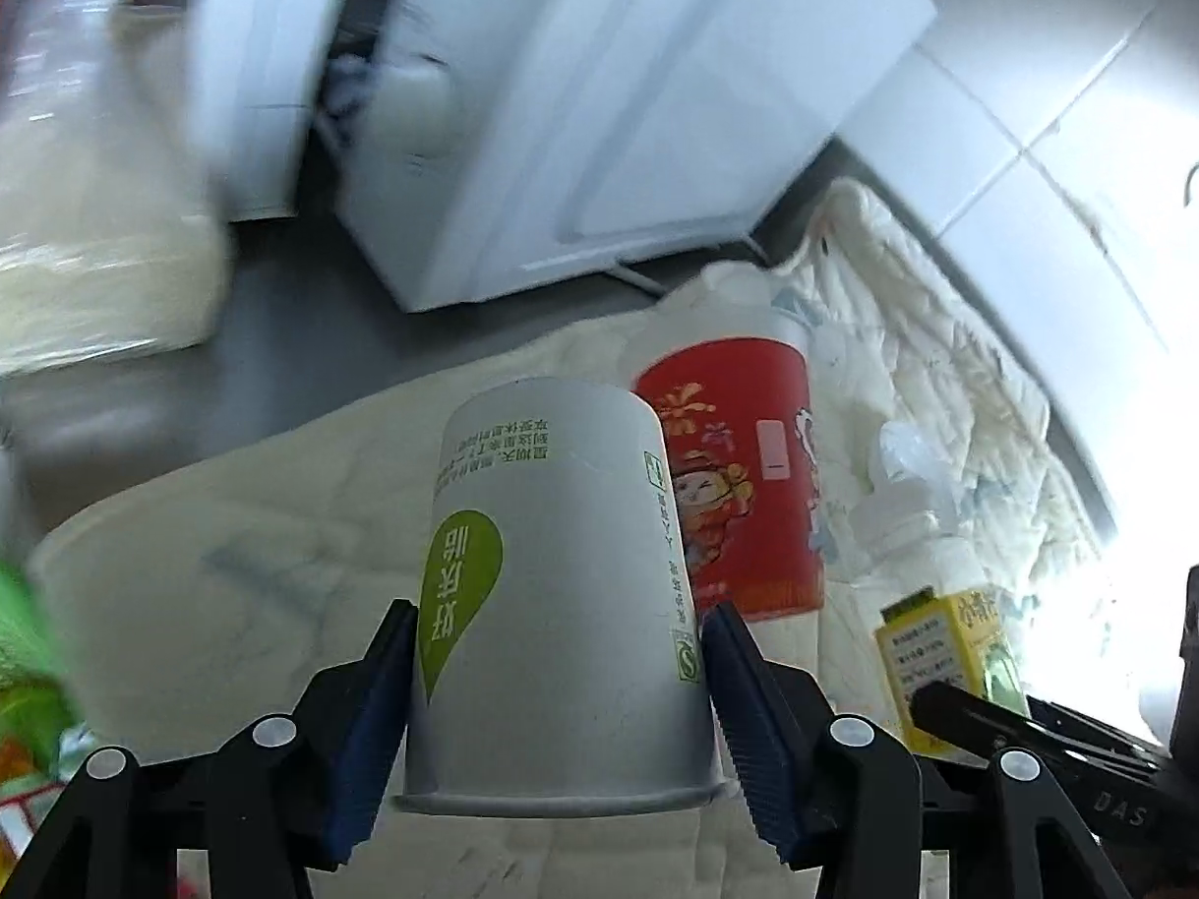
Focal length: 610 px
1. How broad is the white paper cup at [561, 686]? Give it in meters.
Around 0.048 m
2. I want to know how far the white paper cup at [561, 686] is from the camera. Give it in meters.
Around 0.088 m
